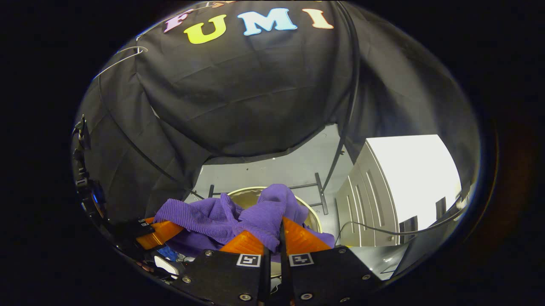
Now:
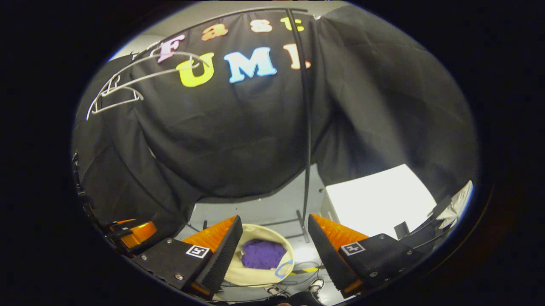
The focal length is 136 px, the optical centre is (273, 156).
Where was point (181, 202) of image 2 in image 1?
[186, 165]
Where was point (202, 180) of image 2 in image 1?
[211, 139]
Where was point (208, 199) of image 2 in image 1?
[216, 159]
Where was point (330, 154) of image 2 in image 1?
[353, 115]
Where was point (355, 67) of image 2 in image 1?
[382, 31]
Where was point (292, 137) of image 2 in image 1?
[314, 91]
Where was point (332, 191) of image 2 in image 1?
[371, 145]
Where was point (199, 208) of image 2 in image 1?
[206, 170]
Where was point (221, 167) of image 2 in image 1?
[232, 123]
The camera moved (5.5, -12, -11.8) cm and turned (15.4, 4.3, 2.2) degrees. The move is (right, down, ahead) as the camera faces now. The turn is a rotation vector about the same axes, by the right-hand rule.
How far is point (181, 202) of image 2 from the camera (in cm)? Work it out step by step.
Match in image 1: (186, 165)
Lens distortion: too large to triangulate
Estimated depth ≈ 101.5 cm
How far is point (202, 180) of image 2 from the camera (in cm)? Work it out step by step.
Match in image 1: (211, 139)
Lens distortion: too large to triangulate
Estimated depth ≈ 114.0 cm
